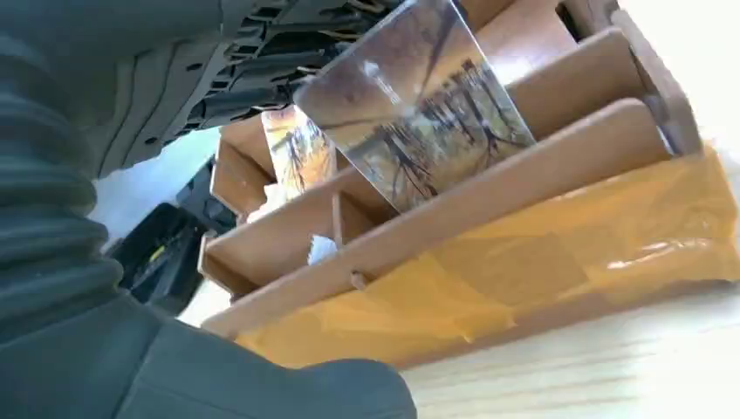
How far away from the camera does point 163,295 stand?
512 mm

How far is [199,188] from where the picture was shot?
0.501m

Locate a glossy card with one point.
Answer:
[410, 105]
